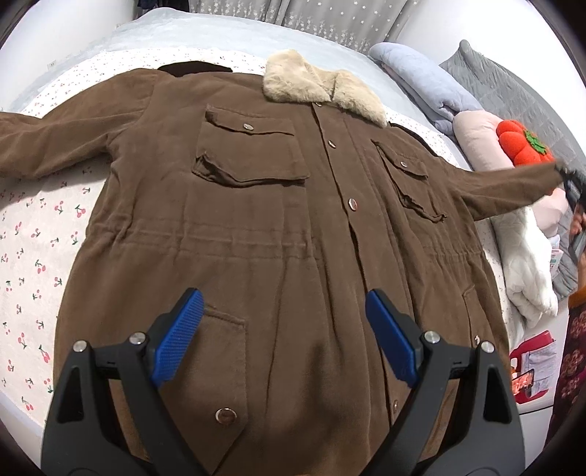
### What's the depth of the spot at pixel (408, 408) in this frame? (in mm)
Approx. 41 mm

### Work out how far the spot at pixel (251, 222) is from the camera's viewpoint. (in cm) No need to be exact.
Approx. 19 cm

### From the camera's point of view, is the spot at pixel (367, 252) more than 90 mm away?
Yep

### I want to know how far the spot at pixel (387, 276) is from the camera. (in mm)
Approx. 205 mm

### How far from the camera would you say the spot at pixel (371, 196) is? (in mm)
Approx. 259 mm

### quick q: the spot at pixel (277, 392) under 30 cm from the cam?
Yep

